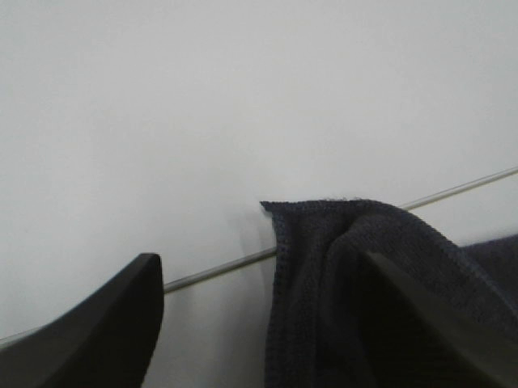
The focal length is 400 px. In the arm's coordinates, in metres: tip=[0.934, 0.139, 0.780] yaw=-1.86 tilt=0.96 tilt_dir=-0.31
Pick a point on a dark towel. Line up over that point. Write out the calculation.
Dark towel: at (316, 347)
Spot straight below the gripper: (250, 326)
Gap right in the picture: about 0.025 m
Gap up in the picture: about -0.010 m
Picture right, in the arm's axes = (cos(yaw), sin(yaw)) = (cos(-1.86), sin(-1.86)) = (-0.285, -0.958)
Picture up, in the arm's axes = (-sin(yaw), cos(yaw)) = (0.958, -0.285)
Move = gap right * picture right + gap up * picture up = 0.025 * (-0.285, -0.958) + (-0.010) * (0.958, -0.285) = (-0.017, -0.021) m
Goal = tip + move = (0.934, 0.139) + (-0.017, -0.021) = (0.917, 0.118) m
Length of the move = sqrt((-0.017)^2 + (-0.021)^2) = 0.027 m
Lined up before the move (within 0.02 m)? 0.027 >= 0.02, so no
